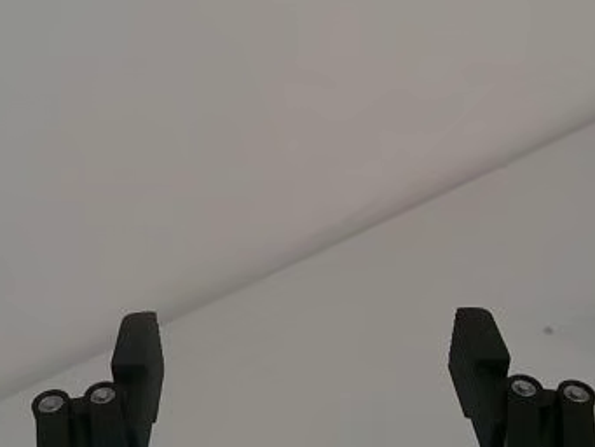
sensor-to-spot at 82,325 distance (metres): 0.40
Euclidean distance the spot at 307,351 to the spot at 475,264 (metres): 0.12
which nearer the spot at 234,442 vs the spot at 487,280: spot at 234,442
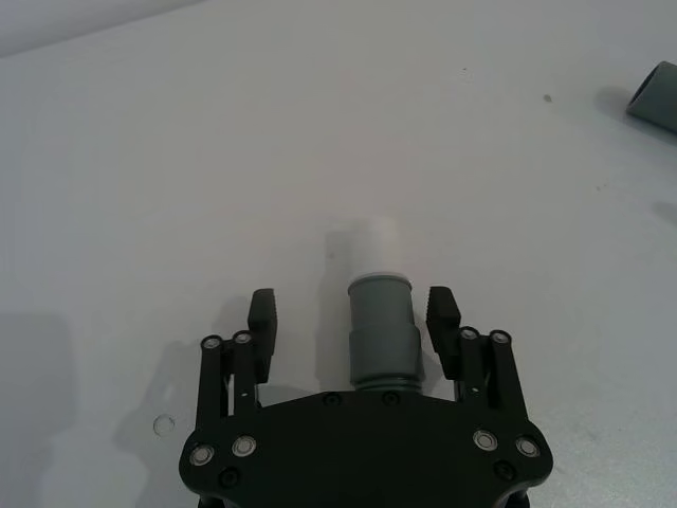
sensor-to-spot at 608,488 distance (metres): 0.15
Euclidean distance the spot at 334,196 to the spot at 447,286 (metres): 0.07
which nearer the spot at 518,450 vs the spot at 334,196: spot at 518,450
